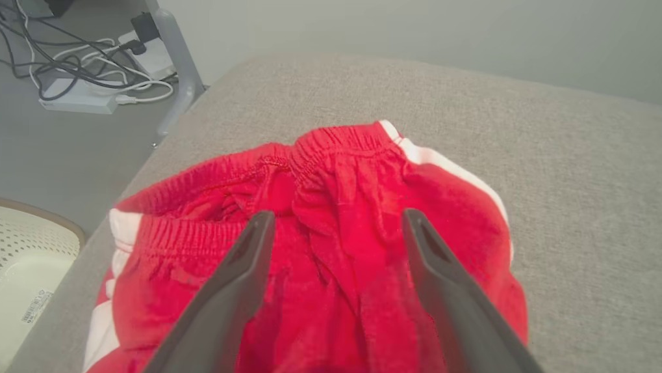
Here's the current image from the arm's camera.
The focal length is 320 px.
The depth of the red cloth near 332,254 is 0.135 m.
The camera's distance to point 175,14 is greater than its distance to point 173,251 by 0.429 m.
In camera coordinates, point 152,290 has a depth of 0.140 m.
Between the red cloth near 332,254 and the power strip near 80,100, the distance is 1.026 m.
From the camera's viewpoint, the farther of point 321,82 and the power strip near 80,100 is the power strip near 80,100.
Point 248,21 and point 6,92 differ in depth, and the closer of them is point 248,21.
